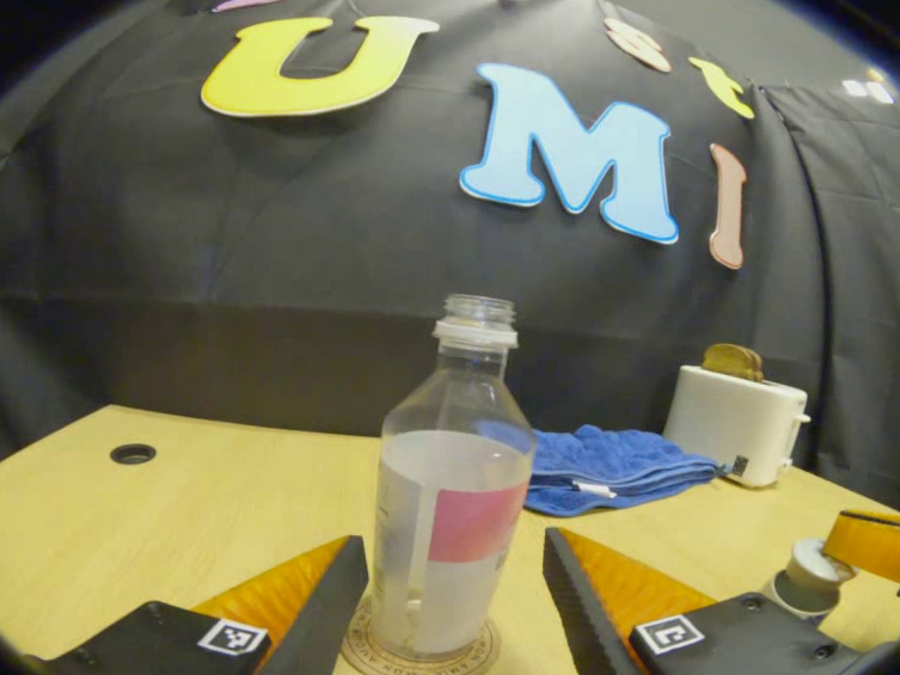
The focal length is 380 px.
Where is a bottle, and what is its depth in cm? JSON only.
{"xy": [459, 440], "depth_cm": 12.0}
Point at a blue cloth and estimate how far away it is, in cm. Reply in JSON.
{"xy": [634, 470], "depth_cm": 41.4}
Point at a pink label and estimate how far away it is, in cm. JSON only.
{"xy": [475, 514], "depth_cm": 11.9}
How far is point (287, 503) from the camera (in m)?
0.30
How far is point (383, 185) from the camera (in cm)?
42.4
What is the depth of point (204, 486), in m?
0.29
